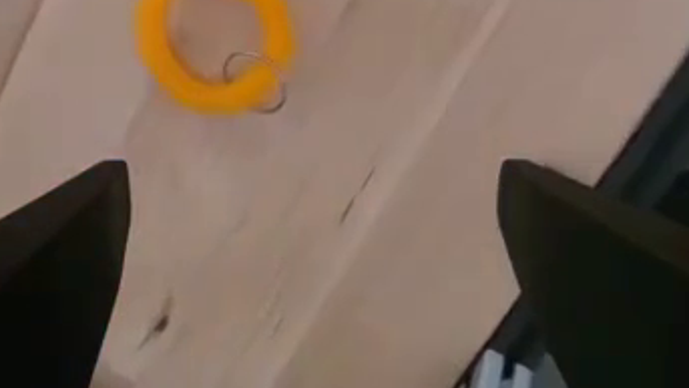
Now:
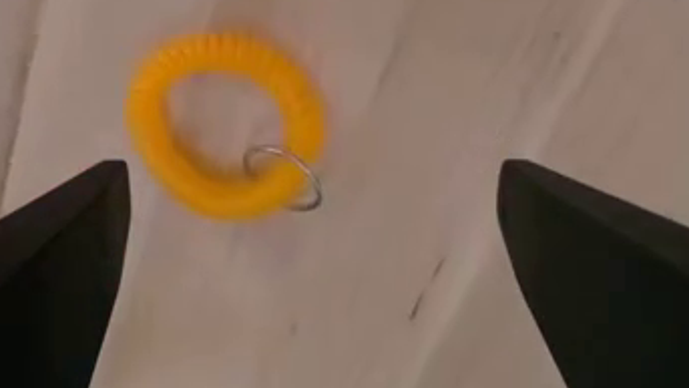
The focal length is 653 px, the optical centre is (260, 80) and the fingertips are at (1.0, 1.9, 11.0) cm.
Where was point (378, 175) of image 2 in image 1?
[332, 89]
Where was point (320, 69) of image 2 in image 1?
out of view
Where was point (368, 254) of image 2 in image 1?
[315, 157]
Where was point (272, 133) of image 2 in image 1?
[251, 43]
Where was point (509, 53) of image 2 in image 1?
out of view
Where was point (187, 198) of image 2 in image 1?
[173, 89]
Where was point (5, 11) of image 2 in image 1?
out of view
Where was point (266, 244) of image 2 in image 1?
[231, 139]
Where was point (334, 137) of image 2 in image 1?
[303, 53]
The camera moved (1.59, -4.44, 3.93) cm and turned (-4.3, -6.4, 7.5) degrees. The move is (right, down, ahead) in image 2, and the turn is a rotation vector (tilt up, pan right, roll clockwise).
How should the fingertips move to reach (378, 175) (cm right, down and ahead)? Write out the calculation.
In image 1: (332, 89)
Lens distortion: small
Corrected for the turn = (332, 89) rotated by (4.3, 6.4, -7.5) degrees = (404, 25)
Parallax in y = 25 - 175 = -150 px
Pixels from centre = 25 - 80 = -55 px
Depth = (focal length × move down - pixels from centre × move ahead) / parallax = (653 × (-4.44) - (-55) × 3.93) / (-150) = (-2899.32 - (-216.15)) / (-150) = -2683.17 / (-150) = 17.9 cm
Right of the camera = (x - centre x) × depth / focal length = (378 - 260) × 17.9 / 653 = 3.2 cm
Down from the camera = (y - centre y) × depth / focal length = (175 - 80) × 17.9 / 653 = 2.6 cm
Offset = (right, down, depth) - fingertips = (3.2, 2.6, 17.9) - (1.0, 1.9, 11.0) = (2.2, 0.7, 6.9) cm
Between the fingers? no
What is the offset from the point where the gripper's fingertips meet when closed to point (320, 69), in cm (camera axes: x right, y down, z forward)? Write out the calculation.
In image 1: out of view, so can't triangulate
Depth ≈ 17.2 cm
Right of the camera = (x - centre x) × depth / focal length = (320 - 260) × 17.2 / 653 = 1.6 cm
Down from the camera = (y - centre y) × depth / focal length = (69 - 80) × 17.2 / 653 = -0.3 cm
Offset = (right, down, depth) - fingertips = (1.6, -0.3, 17.2) - (1.0, 1.9, 11.0) = (0.6, -2.2, 6.2) cm
Between the fingers? no
